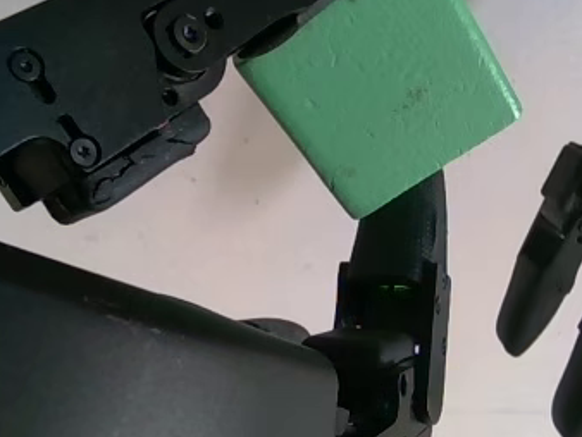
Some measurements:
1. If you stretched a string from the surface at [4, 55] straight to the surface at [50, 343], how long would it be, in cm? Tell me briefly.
Around 3.6 centimetres.
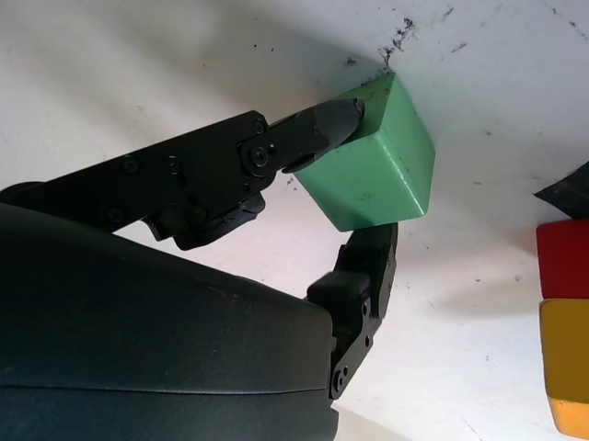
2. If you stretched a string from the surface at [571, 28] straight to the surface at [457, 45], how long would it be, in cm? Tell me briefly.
Around 3.8 centimetres.
